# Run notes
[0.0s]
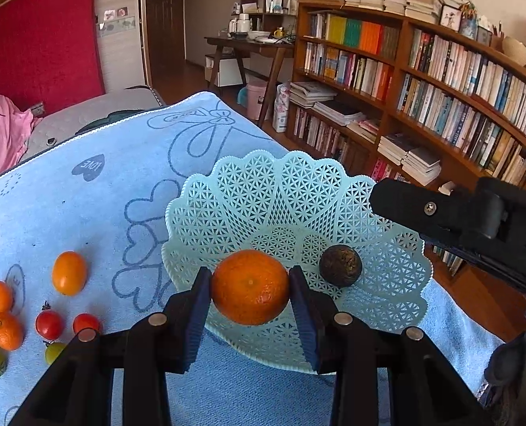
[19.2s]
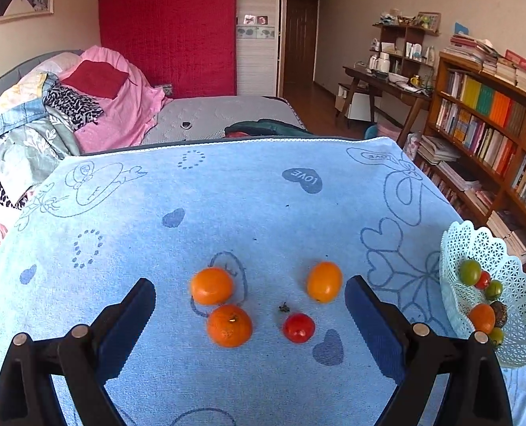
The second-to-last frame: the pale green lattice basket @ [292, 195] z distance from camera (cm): 26
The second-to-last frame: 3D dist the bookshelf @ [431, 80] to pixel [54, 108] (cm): 333
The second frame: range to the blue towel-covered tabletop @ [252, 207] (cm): 34
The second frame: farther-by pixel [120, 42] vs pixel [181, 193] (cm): 174
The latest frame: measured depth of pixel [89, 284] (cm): 22
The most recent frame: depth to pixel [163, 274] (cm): 25
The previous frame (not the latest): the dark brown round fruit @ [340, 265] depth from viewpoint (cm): 19
